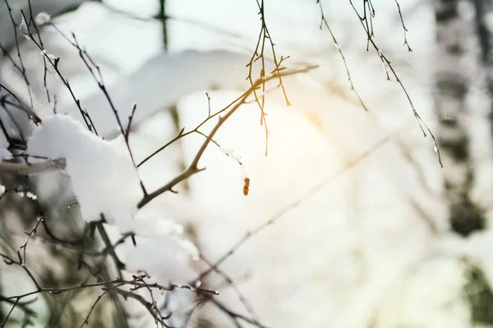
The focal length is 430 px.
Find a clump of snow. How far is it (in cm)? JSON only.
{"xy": [91, 169], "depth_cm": 46.5}
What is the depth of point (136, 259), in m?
0.502
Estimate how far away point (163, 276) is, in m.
0.505
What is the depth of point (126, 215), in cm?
46.7
